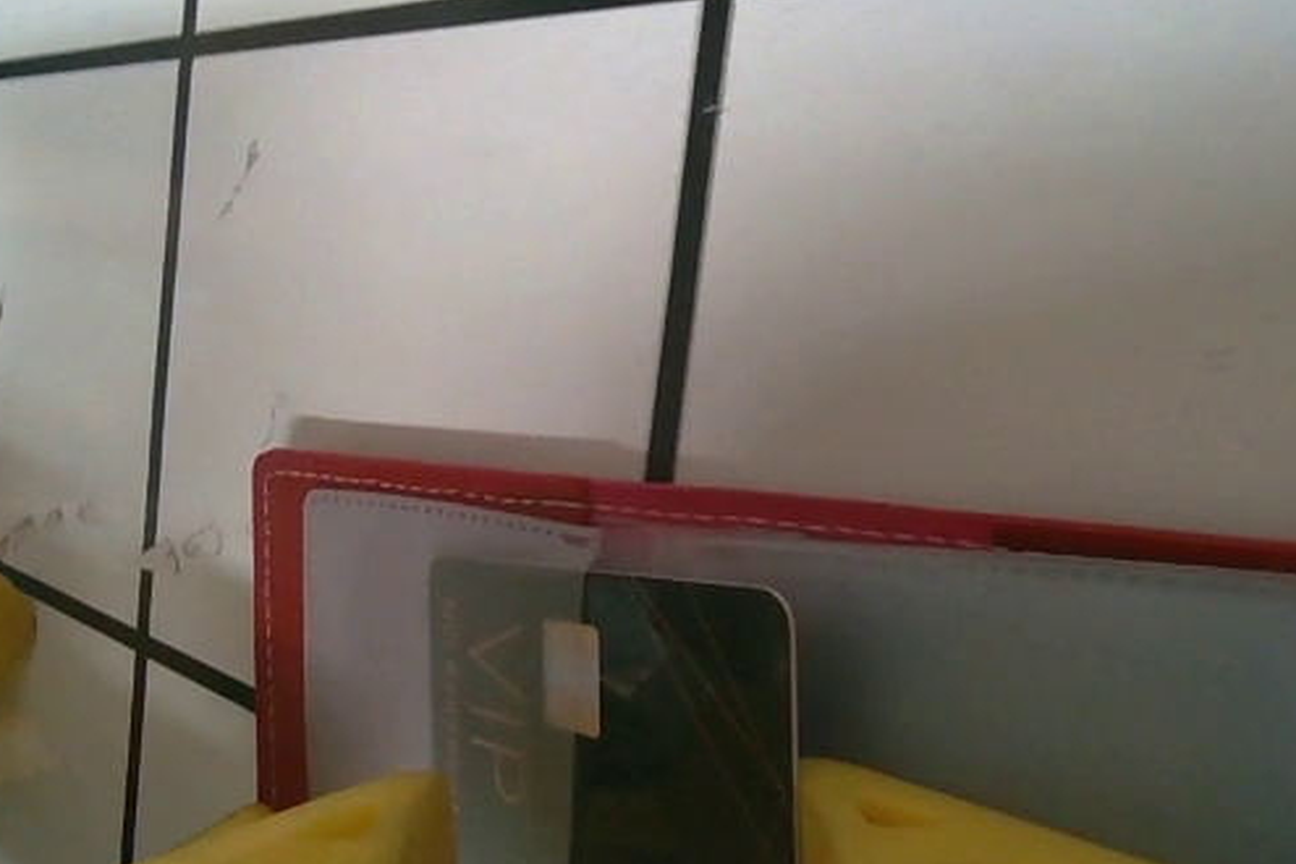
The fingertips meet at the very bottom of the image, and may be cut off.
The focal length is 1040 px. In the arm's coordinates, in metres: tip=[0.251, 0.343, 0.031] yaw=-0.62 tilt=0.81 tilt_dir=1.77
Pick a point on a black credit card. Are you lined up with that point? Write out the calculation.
Black credit card: at (682, 773)
Going straight down, the gripper lands at: (672, 795)
Gap right in the picture ≈ 0.002 m
Gap up in the picture ≈ 0.003 m
Picture right, in the arm's axes = (cos(yaw), sin(yaw)) = (cos(-0.62), sin(-0.62)) = (0.814, -0.581)
Picture up, in the arm's axes = (-sin(yaw), cos(yaw)) = (0.581, 0.814)
Move = gap right * picture right + gap up * picture up = 0.002 * (0.814, -0.581) + 0.003 * (0.581, 0.814) = (0.003, 0.001) m
Goal = tip + move = (0.251, 0.343) + (0.003, 0.001) = (0.254, 0.344) m
Length of the move = sqrt(0.003^2 + 0.001^2) = 0.003 m
Lined up (within 0.02 m)? 0.003 < 0.02, so yes
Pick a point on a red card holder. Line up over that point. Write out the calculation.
Red card holder: at (1114, 640)
Going straight down, the gripper lands at: (672, 795)
Gap right in the picture ≈ 0.039 m
Gap up in the picture ≈ 0.016 m
Picture right, in the arm's axes = (cos(yaw), sin(yaw)) = (cos(-0.62), sin(-0.62)) = (0.814, -0.581)
Picture up, in the arm's axes = (-sin(yaw), cos(yaw)) = (0.581, 0.814)
Move = gap right * picture right + gap up * picture up = 0.039 * (0.814, -0.581) + 0.016 * (0.581, 0.814) = (0.041, -0.010) m
Goal = tip + move = (0.251, 0.343) + (0.041, -0.010) = (0.292, 0.333) m
Length of the move = sqrt(0.041^2 + (-0.010)^2) = 0.042 m
Lined up to begin with (within 0.02 m)? 0.042 >= 0.02, so no
